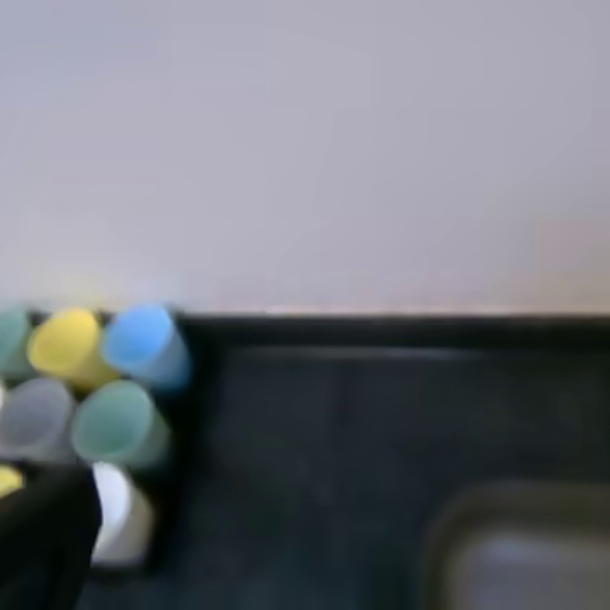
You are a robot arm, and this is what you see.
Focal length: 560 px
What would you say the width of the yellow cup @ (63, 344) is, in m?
0.072 metres
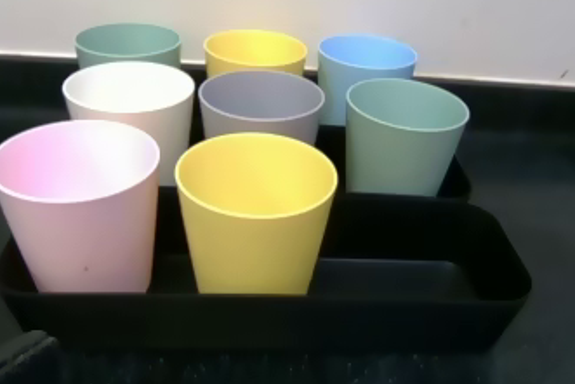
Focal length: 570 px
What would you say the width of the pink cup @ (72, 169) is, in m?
0.064 metres
